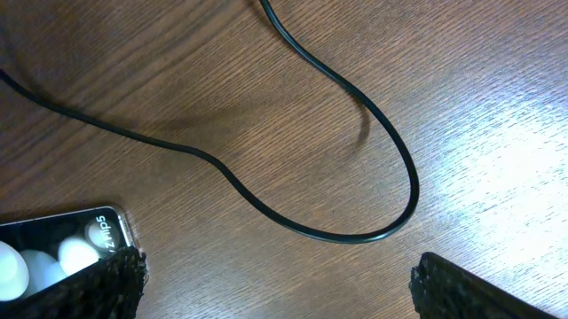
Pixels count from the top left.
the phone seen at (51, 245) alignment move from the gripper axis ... left by 0.18 metres; down by 0.08 metres
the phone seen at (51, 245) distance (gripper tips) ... 0.22 metres
